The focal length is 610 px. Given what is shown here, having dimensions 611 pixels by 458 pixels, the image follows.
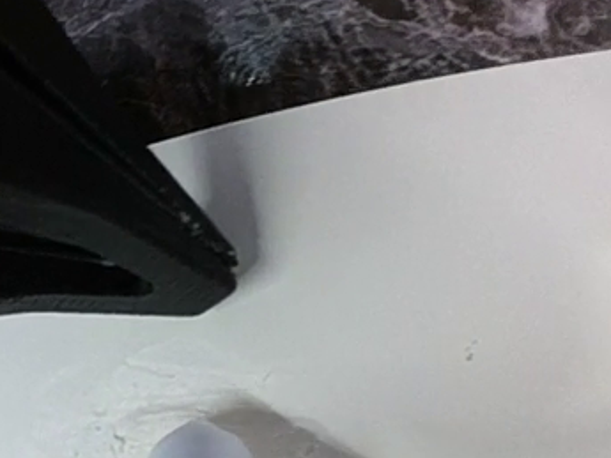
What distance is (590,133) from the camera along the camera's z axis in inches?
4.00

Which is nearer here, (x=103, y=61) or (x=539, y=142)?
(x=539, y=142)

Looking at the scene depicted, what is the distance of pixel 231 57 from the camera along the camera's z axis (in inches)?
4.91

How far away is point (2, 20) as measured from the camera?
7.3 cm

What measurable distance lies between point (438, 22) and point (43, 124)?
7.6cm

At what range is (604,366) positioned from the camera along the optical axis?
0.097m

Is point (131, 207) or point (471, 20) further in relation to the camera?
point (471, 20)

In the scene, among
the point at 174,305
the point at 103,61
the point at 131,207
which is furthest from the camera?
the point at 103,61

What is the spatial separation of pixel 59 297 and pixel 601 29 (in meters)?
0.111

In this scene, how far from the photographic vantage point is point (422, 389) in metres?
0.106

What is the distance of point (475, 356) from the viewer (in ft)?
0.341

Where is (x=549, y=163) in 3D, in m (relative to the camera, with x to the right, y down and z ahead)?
(0.044, -0.012, 0.104)

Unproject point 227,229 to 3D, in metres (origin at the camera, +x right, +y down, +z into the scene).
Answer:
(-0.016, 0.000, 0.120)

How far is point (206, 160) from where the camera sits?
0.123 meters

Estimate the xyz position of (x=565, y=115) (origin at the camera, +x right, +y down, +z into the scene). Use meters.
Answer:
(0.047, -0.021, 0.103)

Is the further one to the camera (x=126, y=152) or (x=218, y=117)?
(x=218, y=117)

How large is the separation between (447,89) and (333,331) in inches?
1.97

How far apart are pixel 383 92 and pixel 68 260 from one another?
0.066m

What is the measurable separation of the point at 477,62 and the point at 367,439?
0.239 ft

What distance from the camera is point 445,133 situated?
11.0 centimetres

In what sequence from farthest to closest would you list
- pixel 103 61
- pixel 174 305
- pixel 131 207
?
pixel 103 61, pixel 174 305, pixel 131 207

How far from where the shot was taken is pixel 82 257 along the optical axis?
0.103 meters

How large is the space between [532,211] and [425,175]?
0.020 meters
